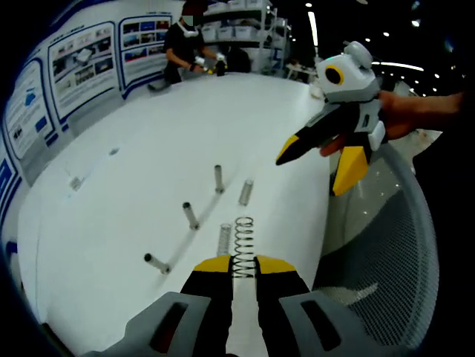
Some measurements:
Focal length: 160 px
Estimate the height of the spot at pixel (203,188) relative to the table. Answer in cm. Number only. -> 0.0
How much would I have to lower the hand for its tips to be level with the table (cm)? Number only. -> 10.1
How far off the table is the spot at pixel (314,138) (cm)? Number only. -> 13.0
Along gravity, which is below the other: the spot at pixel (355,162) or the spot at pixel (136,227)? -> spot at pixel (136,227)
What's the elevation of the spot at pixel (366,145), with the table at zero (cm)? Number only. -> 17.4
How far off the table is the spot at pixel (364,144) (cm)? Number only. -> 17.5
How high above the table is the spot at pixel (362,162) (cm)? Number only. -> 16.2
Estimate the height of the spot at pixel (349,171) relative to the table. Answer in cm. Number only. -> 15.5
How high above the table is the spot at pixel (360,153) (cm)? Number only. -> 16.9
